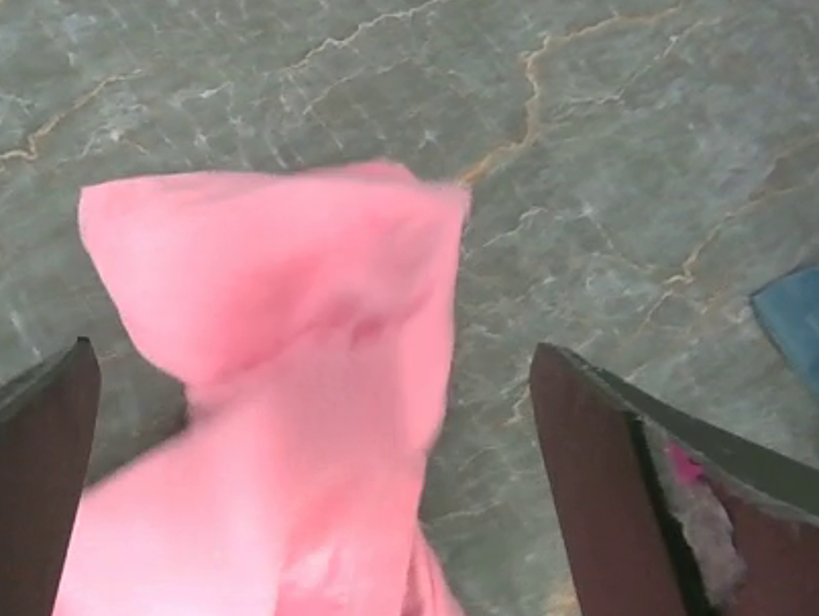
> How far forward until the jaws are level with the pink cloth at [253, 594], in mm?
5 mm
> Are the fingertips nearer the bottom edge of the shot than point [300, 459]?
No
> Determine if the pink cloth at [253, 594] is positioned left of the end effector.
Yes
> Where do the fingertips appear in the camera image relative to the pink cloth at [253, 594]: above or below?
Above
